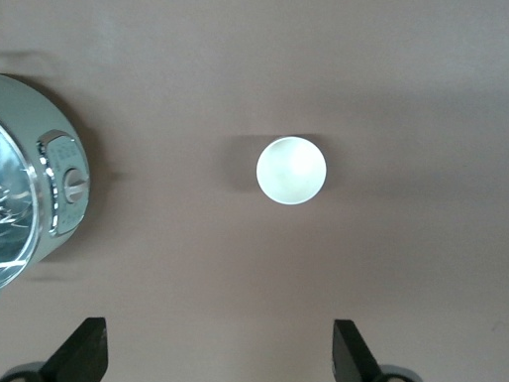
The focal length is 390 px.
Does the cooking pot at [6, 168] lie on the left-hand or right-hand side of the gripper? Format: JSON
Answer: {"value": "left"}
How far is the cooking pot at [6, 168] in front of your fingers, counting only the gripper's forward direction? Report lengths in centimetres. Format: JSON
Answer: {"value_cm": 30.0}
